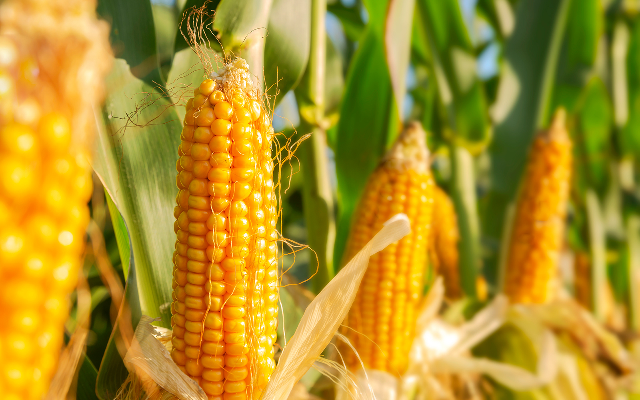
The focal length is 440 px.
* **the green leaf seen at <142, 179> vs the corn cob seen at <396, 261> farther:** the corn cob
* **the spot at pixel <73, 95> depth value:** 15.6 centimetres
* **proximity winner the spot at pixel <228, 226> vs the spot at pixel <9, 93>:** the spot at pixel <9, 93>
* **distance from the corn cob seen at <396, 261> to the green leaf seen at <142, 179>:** 17.2 centimetres
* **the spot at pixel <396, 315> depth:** 30.6 centimetres
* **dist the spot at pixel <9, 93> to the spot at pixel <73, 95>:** 1.9 centimetres
